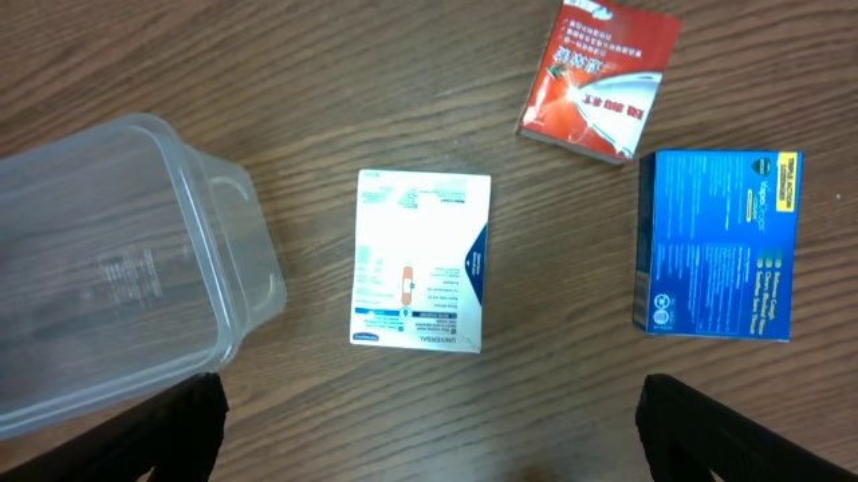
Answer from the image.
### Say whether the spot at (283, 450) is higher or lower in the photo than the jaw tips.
Lower.

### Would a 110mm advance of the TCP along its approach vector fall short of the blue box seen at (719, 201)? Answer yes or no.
Yes.

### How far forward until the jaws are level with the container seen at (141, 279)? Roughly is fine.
20cm.

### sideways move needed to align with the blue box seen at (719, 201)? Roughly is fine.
17cm to the right.

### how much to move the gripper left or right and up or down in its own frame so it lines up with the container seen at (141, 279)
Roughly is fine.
21cm to the left, 9cm down.

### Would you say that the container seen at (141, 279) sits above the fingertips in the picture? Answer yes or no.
Yes.

